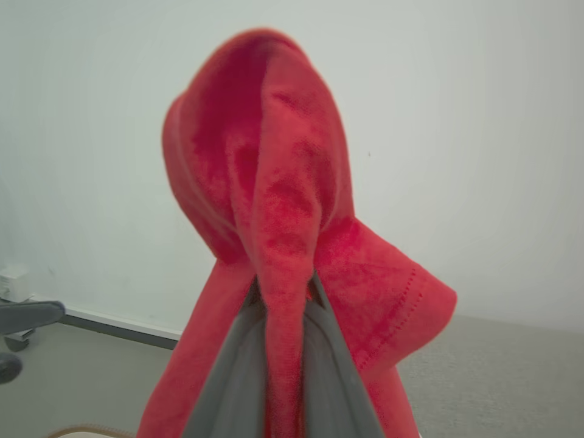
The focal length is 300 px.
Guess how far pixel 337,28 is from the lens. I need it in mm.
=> Around 579 millimeters.
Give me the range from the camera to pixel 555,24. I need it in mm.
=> Around 500 millimeters.
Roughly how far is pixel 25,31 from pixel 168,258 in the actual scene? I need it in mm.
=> Around 646 millimeters.
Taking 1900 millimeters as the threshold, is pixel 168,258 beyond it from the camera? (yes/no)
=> No.
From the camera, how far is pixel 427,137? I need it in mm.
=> Around 589 millimeters.
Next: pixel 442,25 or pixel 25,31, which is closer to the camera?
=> Pixel 442,25.
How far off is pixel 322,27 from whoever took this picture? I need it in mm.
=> Around 584 millimeters.
